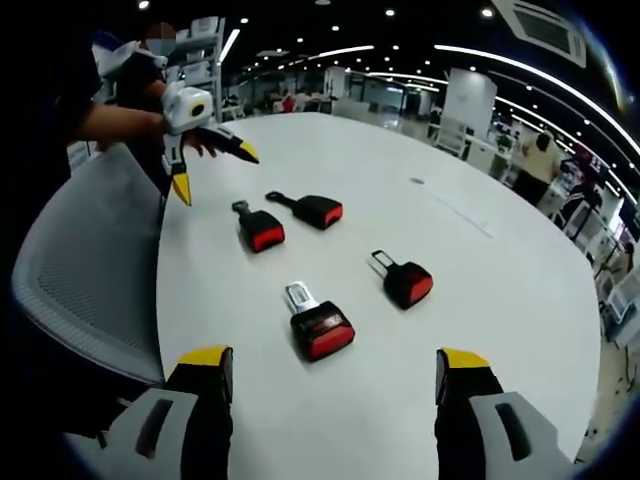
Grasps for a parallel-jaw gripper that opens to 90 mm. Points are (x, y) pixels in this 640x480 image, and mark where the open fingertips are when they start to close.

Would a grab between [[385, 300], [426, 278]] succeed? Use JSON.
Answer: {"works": true}

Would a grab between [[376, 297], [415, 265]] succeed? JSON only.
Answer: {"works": true}

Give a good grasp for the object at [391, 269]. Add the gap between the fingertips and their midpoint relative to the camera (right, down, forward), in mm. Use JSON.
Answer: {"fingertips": [[377, 273], [434, 291]], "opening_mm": 80, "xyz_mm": [101, 45, 253]}

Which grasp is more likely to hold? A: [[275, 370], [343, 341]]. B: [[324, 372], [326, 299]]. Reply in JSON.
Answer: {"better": "B", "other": "finger_hits_object"}

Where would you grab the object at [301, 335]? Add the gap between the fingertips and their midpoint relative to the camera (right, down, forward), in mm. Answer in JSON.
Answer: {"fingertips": [[287, 347], [351, 320]], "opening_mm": 72, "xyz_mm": [-6, 86, 199]}

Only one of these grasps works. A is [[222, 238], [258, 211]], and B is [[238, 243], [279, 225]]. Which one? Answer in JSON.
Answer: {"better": "B", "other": "slips"}

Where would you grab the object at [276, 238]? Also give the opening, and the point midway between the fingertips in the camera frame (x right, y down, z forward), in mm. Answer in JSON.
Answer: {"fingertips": [[239, 251], [287, 227]], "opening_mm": 83, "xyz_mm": [-91, -13, 300]}

